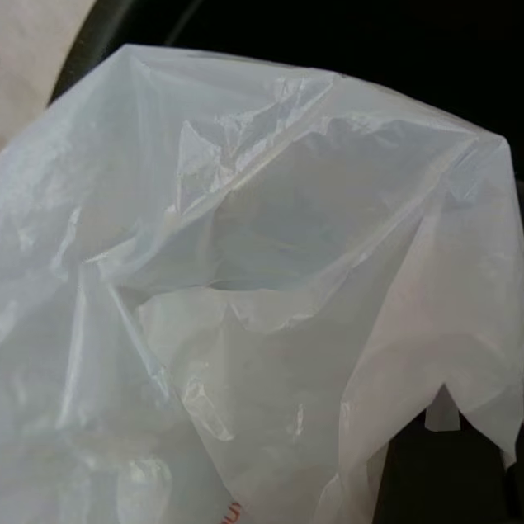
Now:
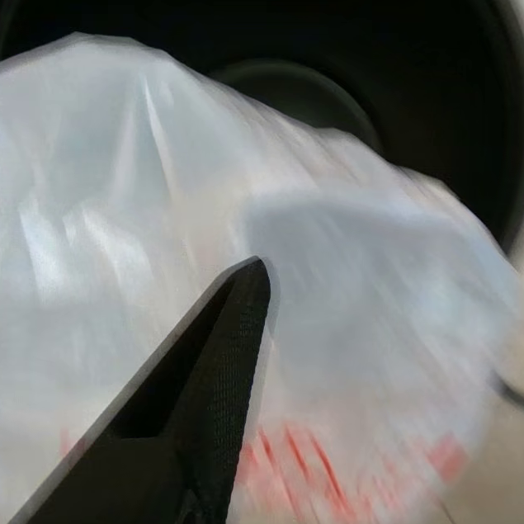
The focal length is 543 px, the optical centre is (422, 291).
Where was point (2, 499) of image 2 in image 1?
out of view
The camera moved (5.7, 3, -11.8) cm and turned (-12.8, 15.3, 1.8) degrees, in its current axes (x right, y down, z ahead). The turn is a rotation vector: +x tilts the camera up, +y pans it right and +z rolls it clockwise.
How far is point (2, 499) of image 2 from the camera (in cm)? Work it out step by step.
In image 1: out of view, so can't triangulate
Depth: about 47.0 cm
